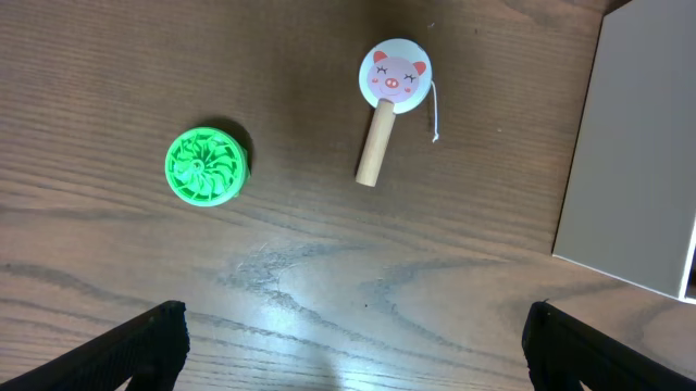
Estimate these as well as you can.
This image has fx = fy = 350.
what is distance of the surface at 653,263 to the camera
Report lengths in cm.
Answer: about 18.4 cm
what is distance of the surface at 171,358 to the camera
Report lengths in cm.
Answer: about 8.8 cm
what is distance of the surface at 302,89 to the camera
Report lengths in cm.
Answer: about 25.3 cm
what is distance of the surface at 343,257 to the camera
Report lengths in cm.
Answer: about 26.2 cm
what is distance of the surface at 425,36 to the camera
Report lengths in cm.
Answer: about 25.7 cm
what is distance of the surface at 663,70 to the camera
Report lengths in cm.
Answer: about 20.2 cm
